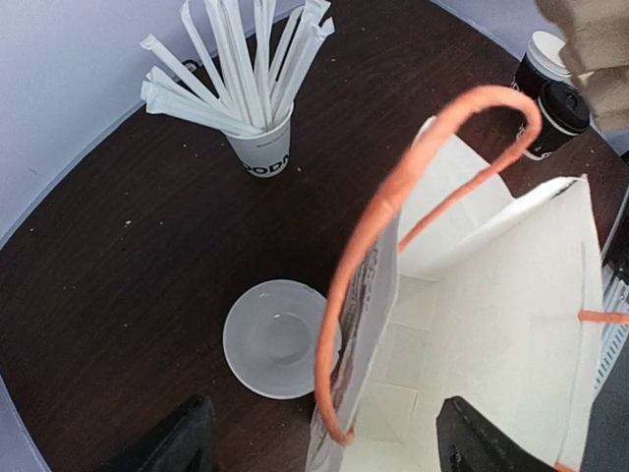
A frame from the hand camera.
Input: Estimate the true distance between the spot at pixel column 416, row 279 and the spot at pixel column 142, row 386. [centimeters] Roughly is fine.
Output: Approx. 37 centimeters
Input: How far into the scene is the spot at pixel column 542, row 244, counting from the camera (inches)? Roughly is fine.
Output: Approx. 7 inches
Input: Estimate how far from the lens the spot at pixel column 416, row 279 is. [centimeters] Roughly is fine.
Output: Approx. 39 centimeters
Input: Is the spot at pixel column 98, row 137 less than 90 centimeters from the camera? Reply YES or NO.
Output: YES
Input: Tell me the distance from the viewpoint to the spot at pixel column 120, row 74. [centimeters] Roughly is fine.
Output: Approx. 42 centimeters
